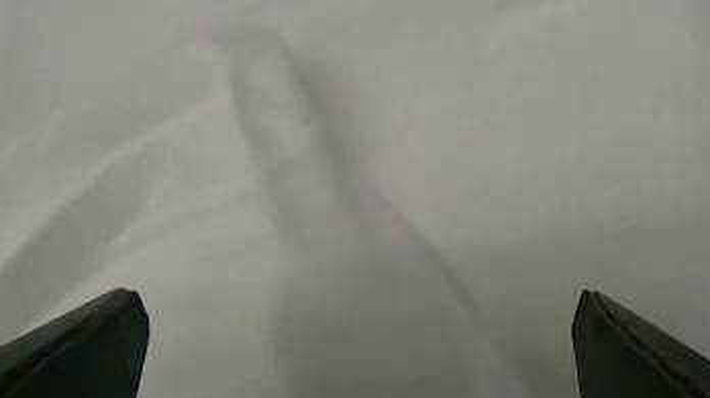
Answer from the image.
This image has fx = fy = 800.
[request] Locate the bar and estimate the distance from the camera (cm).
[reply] I can't find the bar in this picture.
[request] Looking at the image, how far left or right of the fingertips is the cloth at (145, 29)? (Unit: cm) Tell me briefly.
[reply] Roughly 6.2 cm left for the cloth at (145, 29).
